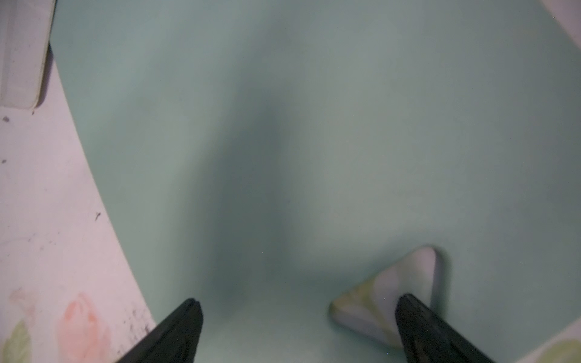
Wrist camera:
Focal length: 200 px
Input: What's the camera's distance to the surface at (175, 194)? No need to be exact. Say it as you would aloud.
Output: Thirteen centimetres.
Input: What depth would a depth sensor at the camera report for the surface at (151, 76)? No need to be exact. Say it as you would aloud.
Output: Fourteen centimetres.
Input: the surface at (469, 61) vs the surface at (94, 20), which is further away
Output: The surface at (94, 20).
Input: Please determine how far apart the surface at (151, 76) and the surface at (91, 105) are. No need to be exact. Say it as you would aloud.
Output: Five centimetres.
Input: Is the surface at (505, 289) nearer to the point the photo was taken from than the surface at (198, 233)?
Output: Yes.
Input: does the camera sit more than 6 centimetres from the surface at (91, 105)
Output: Yes.
